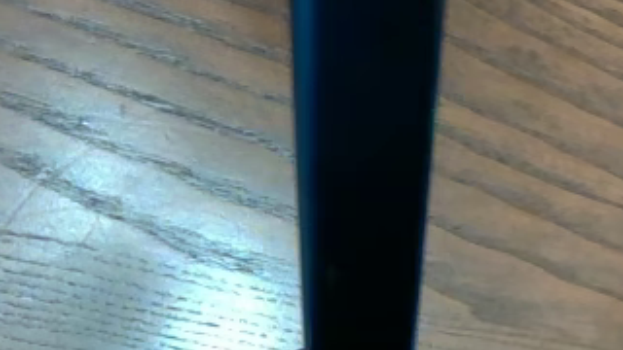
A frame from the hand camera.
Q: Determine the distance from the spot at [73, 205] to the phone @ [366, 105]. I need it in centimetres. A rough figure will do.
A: 13 centimetres
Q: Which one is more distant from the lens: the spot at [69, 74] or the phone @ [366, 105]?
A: The spot at [69, 74]
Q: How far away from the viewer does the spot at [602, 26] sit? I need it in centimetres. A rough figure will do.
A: 16 centimetres
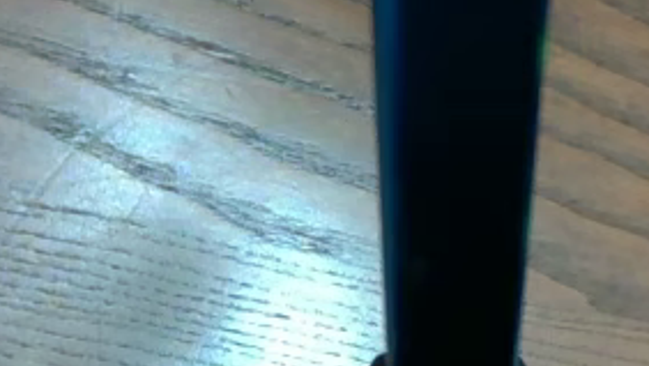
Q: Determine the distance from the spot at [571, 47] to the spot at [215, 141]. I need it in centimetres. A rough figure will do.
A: 8 centimetres
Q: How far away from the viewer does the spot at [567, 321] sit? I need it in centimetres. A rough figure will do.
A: 19 centimetres
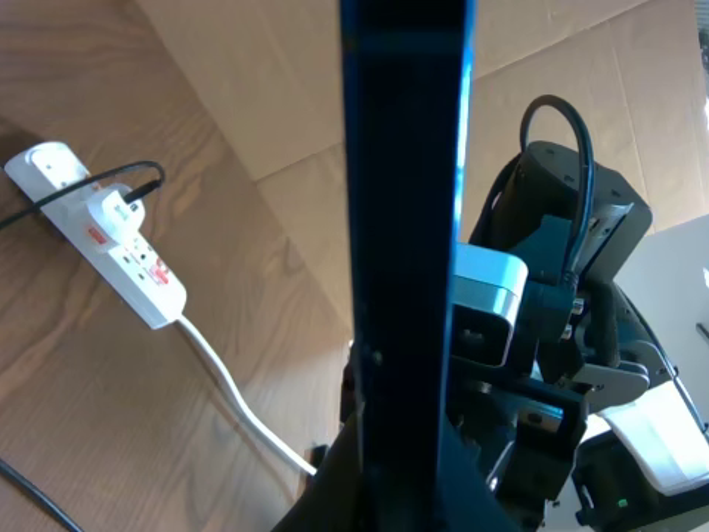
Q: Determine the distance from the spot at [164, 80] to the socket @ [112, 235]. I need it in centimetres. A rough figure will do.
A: 41 centimetres
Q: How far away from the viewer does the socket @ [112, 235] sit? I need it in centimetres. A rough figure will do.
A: 47 centimetres
